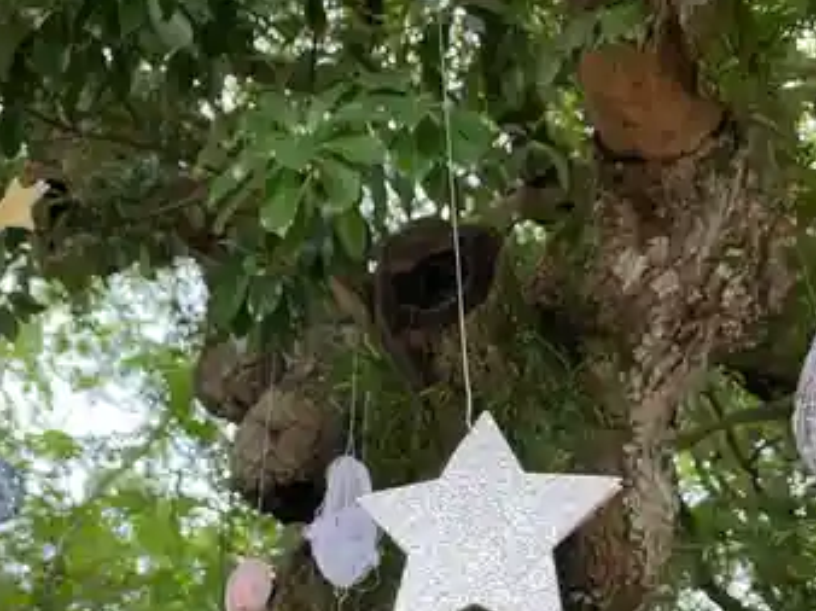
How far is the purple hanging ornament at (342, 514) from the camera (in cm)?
222.9
